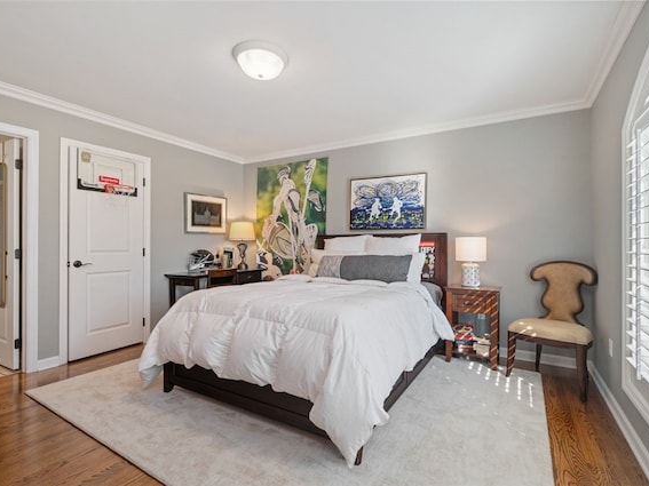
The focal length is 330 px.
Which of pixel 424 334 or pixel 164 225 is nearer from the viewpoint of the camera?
pixel 424 334

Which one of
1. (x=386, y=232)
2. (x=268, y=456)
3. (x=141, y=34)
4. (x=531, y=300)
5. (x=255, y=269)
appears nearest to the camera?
(x=268, y=456)

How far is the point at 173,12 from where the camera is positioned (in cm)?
198

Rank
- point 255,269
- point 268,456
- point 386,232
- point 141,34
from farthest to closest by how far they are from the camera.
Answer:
point 255,269 → point 386,232 → point 141,34 → point 268,456

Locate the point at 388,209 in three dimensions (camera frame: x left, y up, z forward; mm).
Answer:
(-781, 402, 4012)

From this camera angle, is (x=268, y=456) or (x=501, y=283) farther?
(x=501, y=283)

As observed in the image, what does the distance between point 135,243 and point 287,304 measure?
2693mm

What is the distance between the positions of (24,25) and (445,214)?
375 centimetres

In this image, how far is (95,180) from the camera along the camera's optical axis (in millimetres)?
3538

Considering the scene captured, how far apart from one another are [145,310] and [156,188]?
4.82 feet

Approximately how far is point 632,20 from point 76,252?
15.5ft

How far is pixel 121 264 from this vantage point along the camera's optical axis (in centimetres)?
375

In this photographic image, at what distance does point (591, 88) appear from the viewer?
2.77 m

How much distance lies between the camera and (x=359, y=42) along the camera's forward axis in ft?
7.32

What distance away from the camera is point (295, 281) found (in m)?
3.32

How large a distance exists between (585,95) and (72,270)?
510cm

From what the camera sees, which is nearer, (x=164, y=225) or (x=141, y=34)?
(x=141, y=34)

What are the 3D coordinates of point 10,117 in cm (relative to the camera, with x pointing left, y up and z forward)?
(274, 110, 298)

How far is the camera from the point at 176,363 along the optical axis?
242cm

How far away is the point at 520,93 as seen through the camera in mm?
2919

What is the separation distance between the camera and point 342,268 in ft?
11.1

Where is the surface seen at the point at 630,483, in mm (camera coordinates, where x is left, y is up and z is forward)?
(-1448, -1138, 1537)

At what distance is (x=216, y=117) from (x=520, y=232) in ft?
11.1
